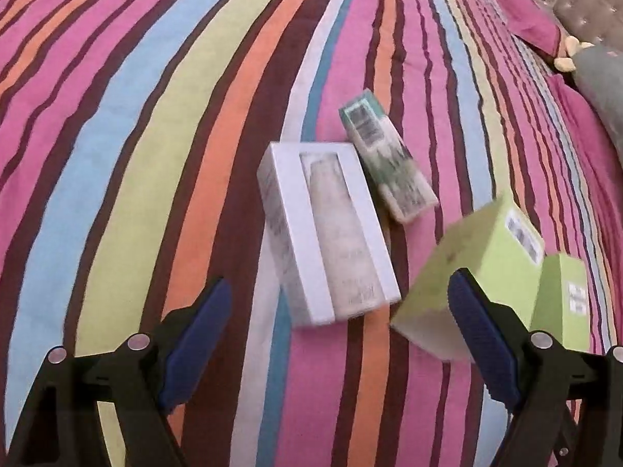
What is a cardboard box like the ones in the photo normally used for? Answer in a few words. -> Packaging and protecting a product
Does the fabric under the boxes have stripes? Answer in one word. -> Yes
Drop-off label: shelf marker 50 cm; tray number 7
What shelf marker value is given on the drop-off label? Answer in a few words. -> 50 cm
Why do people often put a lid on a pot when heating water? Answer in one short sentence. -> A lid keeps the heat in, so the water boils faster.
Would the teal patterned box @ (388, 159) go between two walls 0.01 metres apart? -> No.
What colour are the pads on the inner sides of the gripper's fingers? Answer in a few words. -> Dark blue
